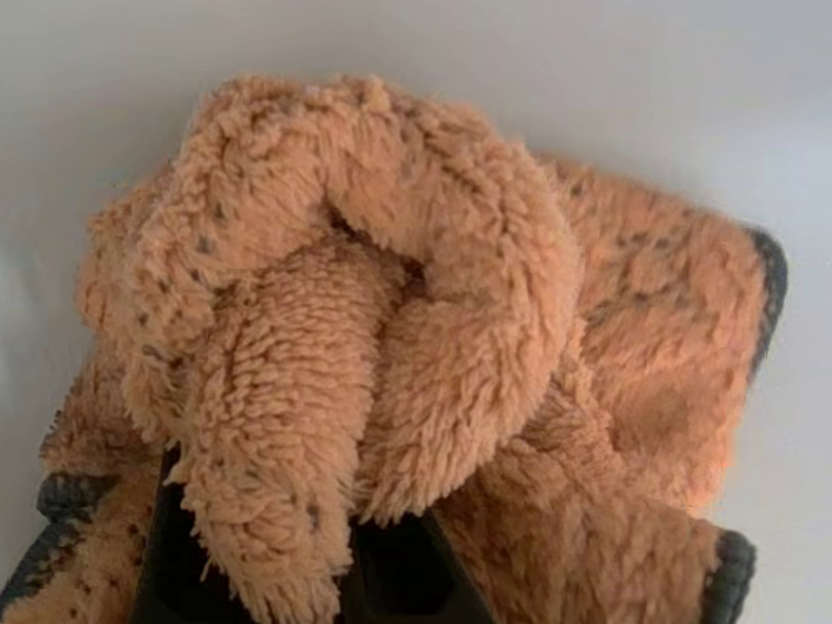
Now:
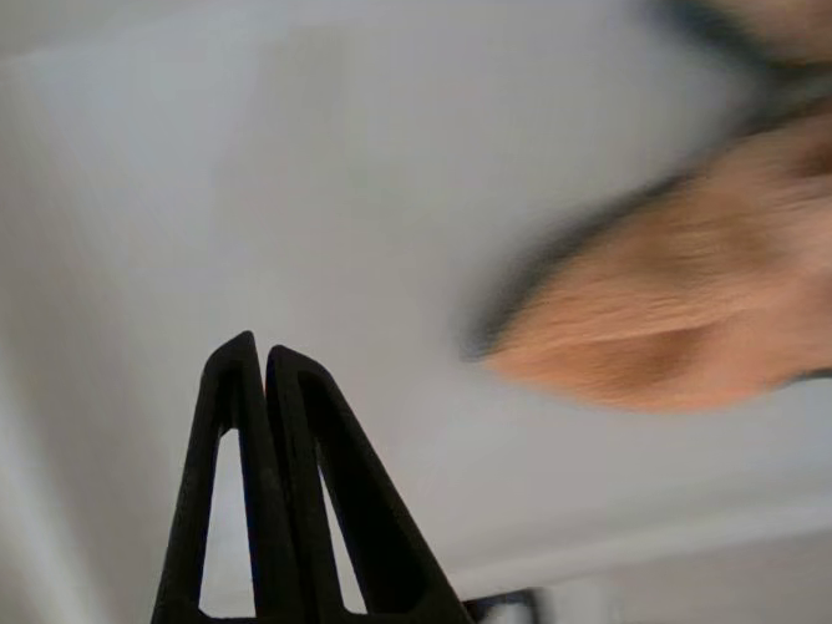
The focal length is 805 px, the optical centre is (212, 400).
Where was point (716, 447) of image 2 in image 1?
out of view
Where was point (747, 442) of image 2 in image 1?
out of view
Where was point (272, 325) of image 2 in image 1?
out of view
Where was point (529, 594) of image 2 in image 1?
out of view
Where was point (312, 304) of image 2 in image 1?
out of view
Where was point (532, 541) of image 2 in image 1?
out of view
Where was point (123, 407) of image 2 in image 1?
out of view
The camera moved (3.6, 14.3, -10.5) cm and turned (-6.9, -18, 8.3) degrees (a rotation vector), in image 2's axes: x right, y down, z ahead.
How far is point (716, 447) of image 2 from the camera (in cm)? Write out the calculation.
In image 1: out of view, so can't triangulate
Estimated depth ~ 25.9 cm
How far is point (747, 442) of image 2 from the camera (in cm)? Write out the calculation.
In image 1: out of view, so can't triangulate
Estimated depth ~ 25.7 cm
